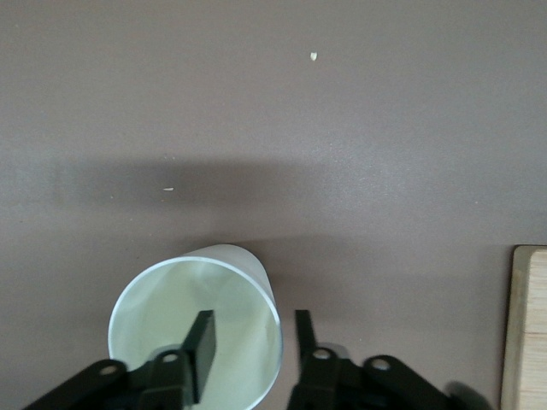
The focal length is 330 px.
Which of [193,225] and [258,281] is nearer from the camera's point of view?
[258,281]

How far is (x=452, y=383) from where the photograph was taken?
0.22m

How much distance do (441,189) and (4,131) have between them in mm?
287

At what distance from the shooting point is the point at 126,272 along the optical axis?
220 mm

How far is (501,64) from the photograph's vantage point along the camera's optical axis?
20.6 centimetres

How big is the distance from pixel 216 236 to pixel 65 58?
0.15m

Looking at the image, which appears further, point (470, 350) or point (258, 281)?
point (470, 350)

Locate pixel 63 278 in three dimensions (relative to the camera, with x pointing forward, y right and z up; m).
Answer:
(0.221, -0.143, -0.048)

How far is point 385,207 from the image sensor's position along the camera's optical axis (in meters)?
0.21

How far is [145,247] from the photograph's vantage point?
0.718ft

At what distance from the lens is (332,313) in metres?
0.22

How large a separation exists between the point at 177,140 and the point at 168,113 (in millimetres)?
18

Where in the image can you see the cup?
(161, 325)

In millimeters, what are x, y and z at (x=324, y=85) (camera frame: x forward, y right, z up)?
(209, 31, 76)

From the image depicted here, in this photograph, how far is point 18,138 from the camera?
8.47 inches

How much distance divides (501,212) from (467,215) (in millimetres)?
22

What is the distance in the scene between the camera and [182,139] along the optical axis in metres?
0.21
